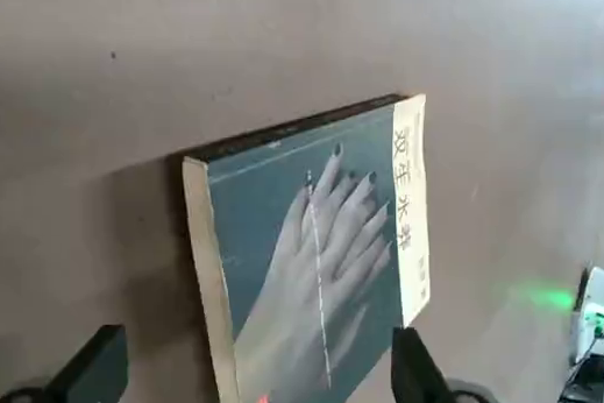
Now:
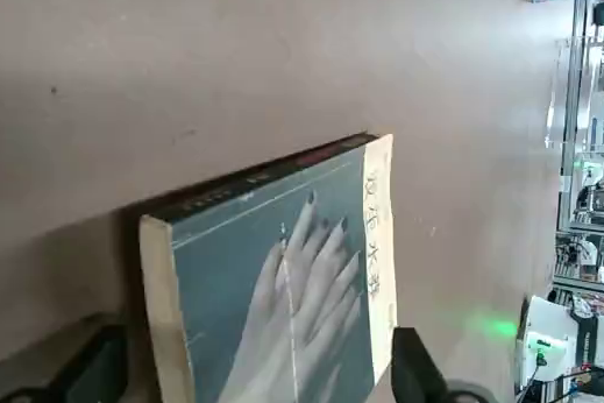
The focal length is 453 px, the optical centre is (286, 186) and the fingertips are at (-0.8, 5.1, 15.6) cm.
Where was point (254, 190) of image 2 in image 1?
[281, 139]
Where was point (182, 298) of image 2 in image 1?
[216, 225]
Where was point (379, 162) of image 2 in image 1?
[411, 121]
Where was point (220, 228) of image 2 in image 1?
[251, 170]
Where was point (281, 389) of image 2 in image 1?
[307, 318]
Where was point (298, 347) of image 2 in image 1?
[325, 283]
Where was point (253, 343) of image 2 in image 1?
[281, 272]
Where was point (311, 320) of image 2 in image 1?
[338, 260]
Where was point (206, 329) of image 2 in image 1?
[238, 254]
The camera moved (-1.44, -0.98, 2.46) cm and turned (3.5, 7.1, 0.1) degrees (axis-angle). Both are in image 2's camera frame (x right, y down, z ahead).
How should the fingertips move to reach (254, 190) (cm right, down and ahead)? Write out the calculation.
In image 1: (281, 139)
Lens distortion: small
Corrected for the turn = (281, 139) rotated by (-3.5, -7.1, -0.1) degrees = (225, 167)
Shift in x = 225 − 254 = -29 px
Pixels from centre = 225 − 286 = -61 px
Depth = (focal length × move right − pixels from centre × move ahead) ÷ shift = (453 × (-1.44) − (-61) × 2.46) ÷ (-29) = (-652.32 − (-150.06)) ÷ (-29) = -502.26 ÷ (-29) = 17.3 cm
Right of the camera = (x − centre x) × depth ÷ focal length = (254 − 286) × 17.3 ÷ 453 = -1.2 cm
Down from the camera = (y − centre y) × depth ÷ focal length = (190 − 186) × 17.3 ÷ 453 = 0.2 cm
Offset = (right, down, depth) − fingertips = (-1.2, 0.2, 17.3) − (-0.8, 5.1, 15.6) = (-0.4, -4.9, 1.7) cm
Would the fingertips close on that exact spot? no
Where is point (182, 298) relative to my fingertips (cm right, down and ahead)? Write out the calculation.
In image 1: (216, 225)
Lens distortion: small
Corrected for the turn = (216, 225) rotated by (-3.5, -7.1, -0.1) degrees = (156, 255)
Shift in y = 255 − 298 = -43 px
Pixels from centre = 255 − 186 = 69 px
Depth = (focal length × move down − pixels from centre × move ahead) ÷ shift = (453 × (-0.98) − 69 × 2.46) ÷ (-43) = (-443.94 − 169.74) ÷ (-43) = -613.68 ÷ (-43) = 14.3 cm
Right of the camera = (x − centre x) × depth ÷ focal length = (182 − 286) × 14.3 ÷ 453 = -3.3 cm
Down from the camera = (y − centre y) × depth ÷ focal length = (298 − 186) × 14.3 ÷ 453 = 3.5 cm
Offset = (right, down, depth) − fingertips = (-3.3, 3.5, 14.3) − (-0.8, 5.1, 15.6) = (-2.5, -1.6, -1.3) cm
Would the fingertips close on that exact spot? maybe
